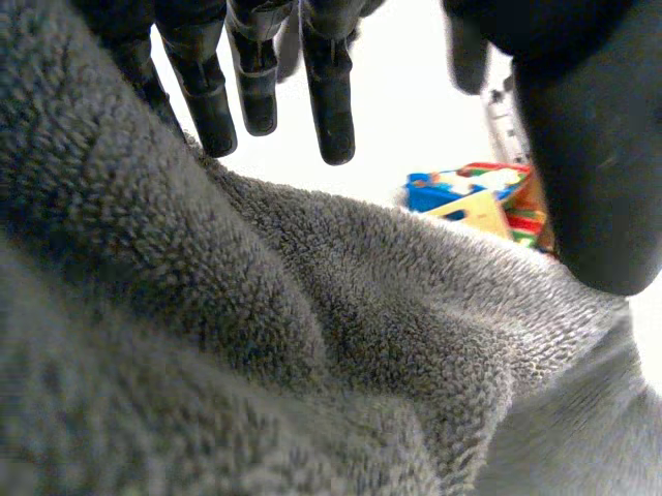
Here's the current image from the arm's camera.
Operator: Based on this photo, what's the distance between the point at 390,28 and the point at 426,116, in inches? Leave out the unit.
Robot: 12.1
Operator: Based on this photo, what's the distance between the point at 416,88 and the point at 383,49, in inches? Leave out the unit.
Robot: 6.7
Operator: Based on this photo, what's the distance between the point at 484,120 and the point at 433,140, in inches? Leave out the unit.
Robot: 10.5
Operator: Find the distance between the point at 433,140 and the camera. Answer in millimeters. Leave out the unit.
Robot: 1406
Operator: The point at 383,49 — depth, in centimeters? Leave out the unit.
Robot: 131.2
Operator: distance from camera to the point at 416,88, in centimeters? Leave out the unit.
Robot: 137.8
